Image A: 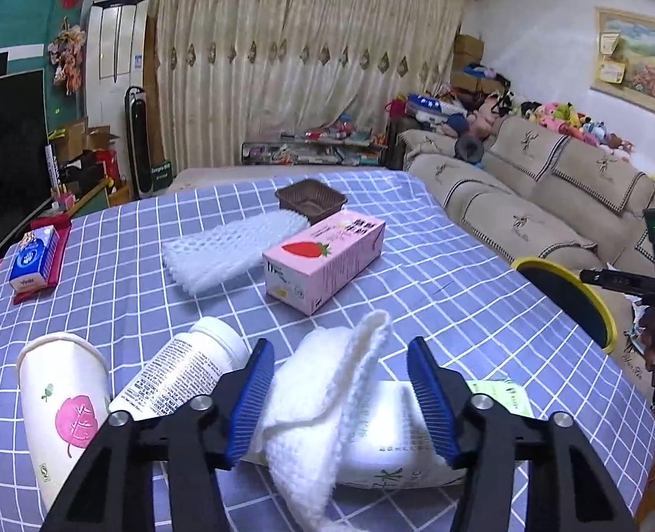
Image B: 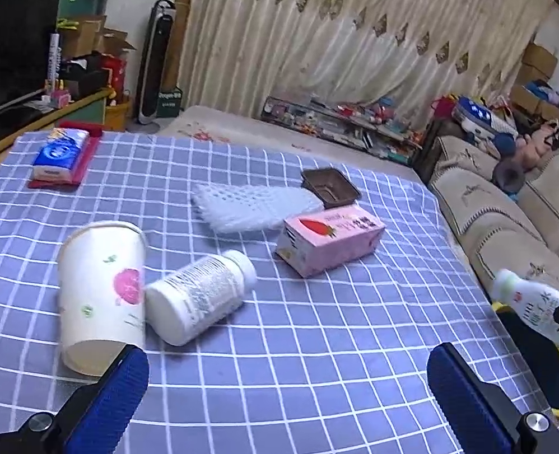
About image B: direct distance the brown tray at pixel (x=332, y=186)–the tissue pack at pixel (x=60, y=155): 0.34 m
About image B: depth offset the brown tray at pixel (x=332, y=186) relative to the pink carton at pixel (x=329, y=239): 0.12 m
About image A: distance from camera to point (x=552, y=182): 1.39 m
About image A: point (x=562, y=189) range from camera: 1.32 m
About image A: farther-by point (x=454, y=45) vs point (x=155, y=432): 2.12 m
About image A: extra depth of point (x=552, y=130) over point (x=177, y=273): 1.22 m
